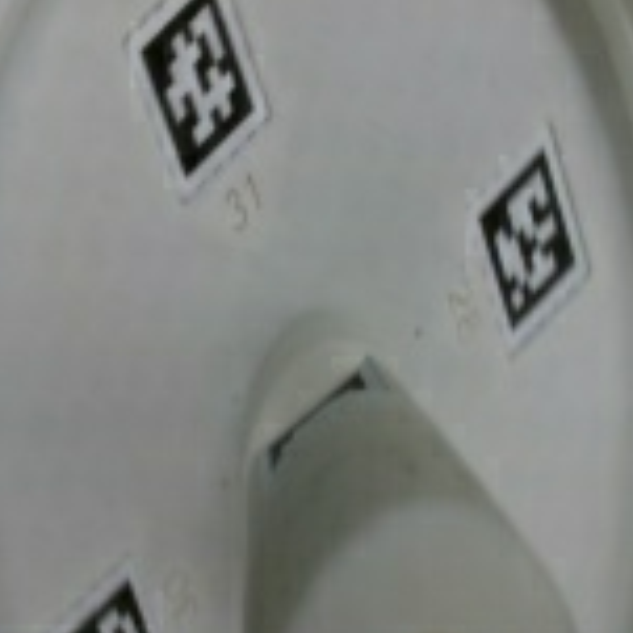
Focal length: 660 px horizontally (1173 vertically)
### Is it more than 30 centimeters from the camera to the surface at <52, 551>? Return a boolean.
false

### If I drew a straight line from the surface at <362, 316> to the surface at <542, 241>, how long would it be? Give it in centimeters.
Roughly 5.1 centimeters in a straight line.

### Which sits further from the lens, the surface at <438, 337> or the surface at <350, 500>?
The surface at <438, 337> is farther.

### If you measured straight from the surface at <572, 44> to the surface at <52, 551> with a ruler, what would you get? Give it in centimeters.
Looks like 15.4 centimeters.

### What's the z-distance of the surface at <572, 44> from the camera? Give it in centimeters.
It's roughly 17.4 centimeters from the lens.

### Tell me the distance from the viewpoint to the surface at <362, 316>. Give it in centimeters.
I'd say 17.5 centimeters.

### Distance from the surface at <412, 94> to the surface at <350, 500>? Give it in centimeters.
I get 10.3 centimeters.

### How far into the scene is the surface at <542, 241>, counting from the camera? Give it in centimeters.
It's roughly 17.8 centimeters from the lens.

